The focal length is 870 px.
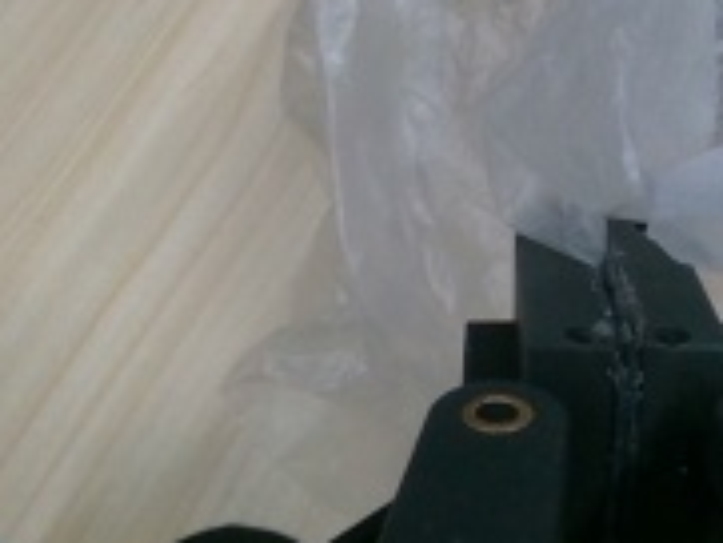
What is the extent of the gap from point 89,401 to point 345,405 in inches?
2.80

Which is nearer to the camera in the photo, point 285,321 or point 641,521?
point 641,521

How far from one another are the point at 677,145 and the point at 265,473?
150 mm

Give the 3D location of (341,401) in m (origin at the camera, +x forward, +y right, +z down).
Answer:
(0.233, -0.004, 0.033)

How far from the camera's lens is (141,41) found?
0.974ft

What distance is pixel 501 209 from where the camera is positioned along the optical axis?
0.128 meters

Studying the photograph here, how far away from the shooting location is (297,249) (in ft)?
0.836

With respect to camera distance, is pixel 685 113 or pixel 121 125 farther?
pixel 121 125

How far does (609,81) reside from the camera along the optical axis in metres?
0.119

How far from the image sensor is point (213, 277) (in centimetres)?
25.8

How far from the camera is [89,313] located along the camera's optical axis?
26.2 cm

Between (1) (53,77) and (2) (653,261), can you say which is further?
(1) (53,77)

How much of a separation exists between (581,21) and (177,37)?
201 mm

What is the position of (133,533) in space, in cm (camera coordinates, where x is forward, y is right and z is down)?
(23.5, -5.6, 6.5)

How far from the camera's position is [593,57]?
0.119 metres

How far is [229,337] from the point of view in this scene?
0.249m

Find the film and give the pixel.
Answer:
(617, 85)

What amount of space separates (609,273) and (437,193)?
5.9cm
